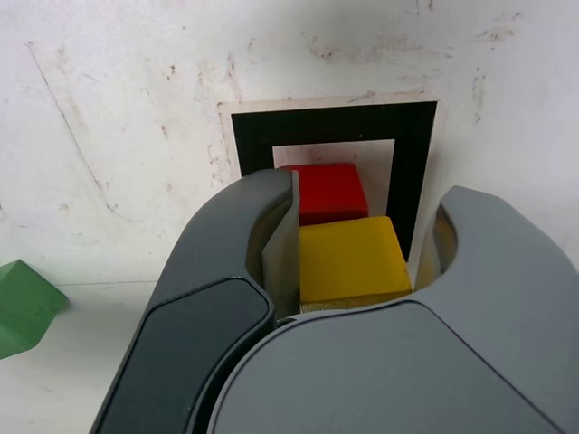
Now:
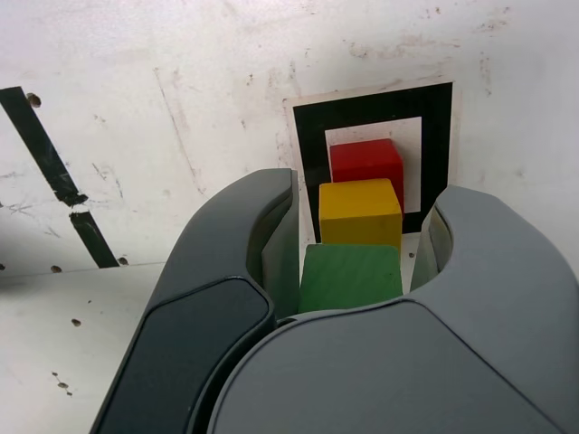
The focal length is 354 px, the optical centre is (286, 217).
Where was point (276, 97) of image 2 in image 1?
[208, 99]
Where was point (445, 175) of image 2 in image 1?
[415, 209]
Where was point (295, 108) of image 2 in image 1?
[234, 116]
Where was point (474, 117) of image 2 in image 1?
[457, 145]
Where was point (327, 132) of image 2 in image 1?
[275, 149]
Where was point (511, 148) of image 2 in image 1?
[493, 183]
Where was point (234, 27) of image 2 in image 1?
out of view
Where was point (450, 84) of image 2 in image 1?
[433, 103]
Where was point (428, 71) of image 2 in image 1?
[409, 85]
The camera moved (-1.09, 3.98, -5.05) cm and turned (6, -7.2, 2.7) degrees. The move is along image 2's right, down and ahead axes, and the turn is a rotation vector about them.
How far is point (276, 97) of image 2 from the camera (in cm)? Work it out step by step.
In image 1: (208, 99)
Lens distortion: small
Corrected for the turn = (208, 99) rotated by (-6, 7.2, -2.7) degrees = (251, 143)
Disparity in y = 143 - 97 = 46 px
Pixels from centre = 143 - 217 = -74 px
Depth = (focal length * move down - pixels from centre * move ahead) / disparity = (354 * 3.98 - (-74) * (-5.05)) / 46 = (1408.92 - 373.7) / 46 = 1035.22 / 46 = 22.5 cm
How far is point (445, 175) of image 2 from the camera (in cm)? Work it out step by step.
In image 1: (415, 209)
Lens distortion: small
Corrected for the turn = (415, 209) rotated by (-6, 7.2, -2.7) degrees = (469, 239)
Disparity in y = 239 - 175 = 64 px
Pixels from centre = 239 - 217 = 22 px
Depth = (focal length * move down - pixels from centre * move ahead) / disparity = (354 * 3.98 - 22 * (-5.05)) / 64 = (1408.92 - (-111.1)) / 64 = 1520.02 / 64 = 23.8 cm
